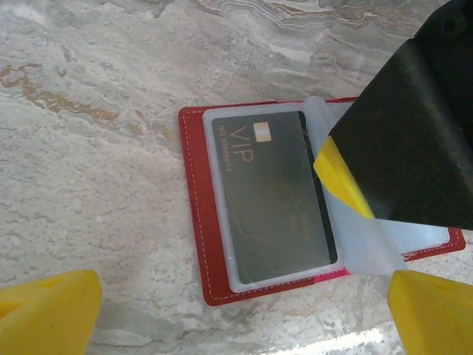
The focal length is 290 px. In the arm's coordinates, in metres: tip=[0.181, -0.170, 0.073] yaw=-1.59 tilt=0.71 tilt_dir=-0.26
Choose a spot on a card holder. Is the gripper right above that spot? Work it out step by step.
Card holder: pixel (194, 207)
Going straight down, the gripper lands at: (220, 273)
Gap right in the picture ~ -0.015 m
Gap up in the picture ~ 0.034 m
Picture right, in the arm's axes = (cos(yaw), sin(yaw)) = (cos(-1.59), sin(-1.59)) = (-0.019, -1.000)
Picture up, in the arm's axes = (-sin(yaw), cos(yaw)) = (1.000, -0.019)
Move = gap right * picture right + gap up * picture up = -0.015 * (-0.019, -1.000) + 0.034 * (1.000, -0.019) = (0.034, 0.014) m
New position = tip + move = (0.181, -0.170) + (0.034, 0.014) = (0.215, -0.156) m
Length of the move = sqrt(0.034**2 + 0.014**2) = 0.037 m
Lined up (within 0.02 m)? 0.037 >= 0.02, so no
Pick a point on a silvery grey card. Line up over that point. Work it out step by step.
Silvery grey card: pixel (273, 200)
Going straight down, the gripper lands at: (220, 273)
Gap right in the picture ~ 0.028 m
Gap up in the picture ~ 0.039 m
Picture right, in the arm's axes = (cos(yaw), sin(yaw)) = (cos(-1.59), sin(-1.59)) = (-0.019, -1.000)
Picture up, in the arm's axes = (-sin(yaw), cos(yaw)) = (1.000, -0.019)
Move = gap right * picture right + gap up * picture up = 0.028 * (-0.019, -1.000) + 0.039 * (1.000, -0.019) = (0.038, -0.029) m
New position = tip + move = (0.181, -0.170) + (0.038, -0.029) = (0.219, -0.199) m
Length of the move = sqrt(0.038**2 + (-0.029)**2) = 0.048 m
Lined up already (within 0.02 m)? 0.048 >= 0.02, so no
